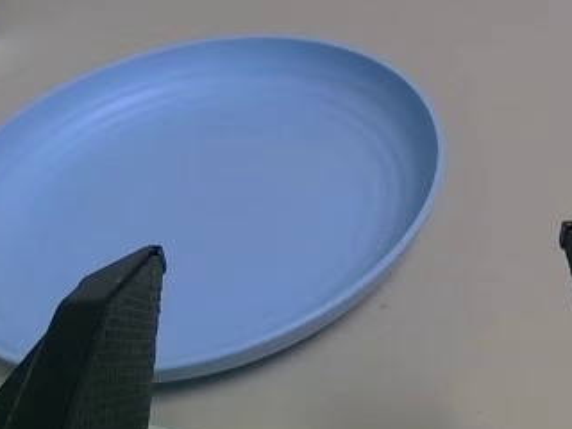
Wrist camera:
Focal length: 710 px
Query: Say which is more distant from the camera: the spot at pixel <258, 281> or the spot at pixel <161, 202>.
Result: spot at pixel <161, 202>
Query: Please tell me whether the spot at pixel <442, 67> or the spot at pixel <49, 258> is farther from the camera.
Result: spot at pixel <442, 67>
Query: Along the camera's optical axis, how much farther is the spot at pixel <97, 15> than the spot at pixel <537, 388>? Use millimetres. Leave out the unit.
Result: 261
Query: Quick one: depth of the spot at pixel <529, 58>? Use millimetres. Leave out the unit.
Result: 346
Query: Now find how far the spot at pixel <97, 15> is from the spot at pixel <537, 388>. Use millimetres. Leave out the unit.
Result: 375
Query: How far is it from the spot at pixel <161, 202> over to the spot at pixel <442, 67>? Use millimetres. Leave out the unit.
Result: 158
